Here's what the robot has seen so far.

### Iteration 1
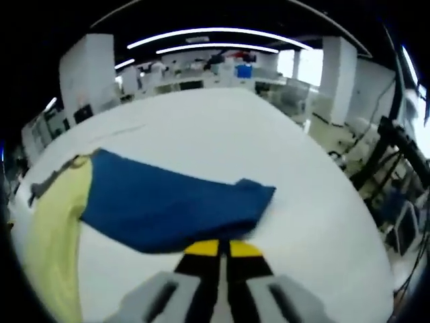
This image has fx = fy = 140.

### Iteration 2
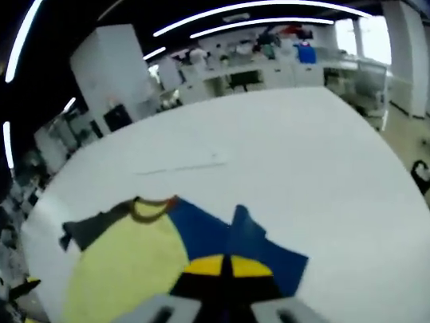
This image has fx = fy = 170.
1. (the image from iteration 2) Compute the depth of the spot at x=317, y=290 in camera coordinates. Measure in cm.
around 13.0 centimetres
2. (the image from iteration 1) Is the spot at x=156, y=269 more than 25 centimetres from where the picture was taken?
no
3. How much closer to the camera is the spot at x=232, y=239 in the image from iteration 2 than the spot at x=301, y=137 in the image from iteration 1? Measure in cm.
16.2 centimetres
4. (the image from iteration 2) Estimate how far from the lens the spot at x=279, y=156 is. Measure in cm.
around 35.6 centimetres
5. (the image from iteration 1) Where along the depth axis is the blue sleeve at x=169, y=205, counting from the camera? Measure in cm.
around 15.1 centimetres
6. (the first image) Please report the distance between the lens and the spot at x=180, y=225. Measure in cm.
around 13.0 centimetres
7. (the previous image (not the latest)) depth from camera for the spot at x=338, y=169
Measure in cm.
around 20.1 centimetres
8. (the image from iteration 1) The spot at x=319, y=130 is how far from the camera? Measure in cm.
around 230.1 centimetres
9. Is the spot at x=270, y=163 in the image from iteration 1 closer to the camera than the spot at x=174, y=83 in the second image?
yes
